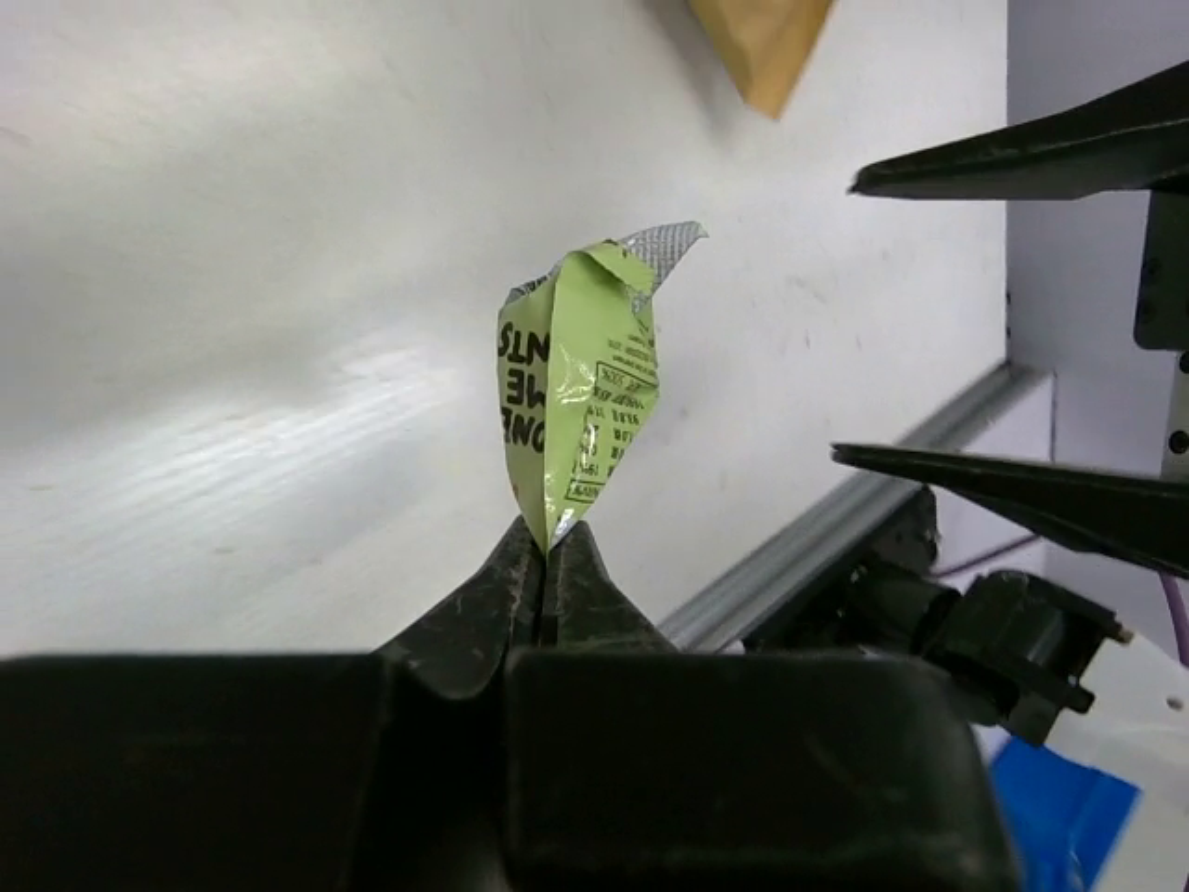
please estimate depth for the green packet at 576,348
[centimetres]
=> ~11.8 cm
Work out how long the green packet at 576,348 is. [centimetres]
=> ~5.0 cm
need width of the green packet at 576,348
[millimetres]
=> ~30 mm
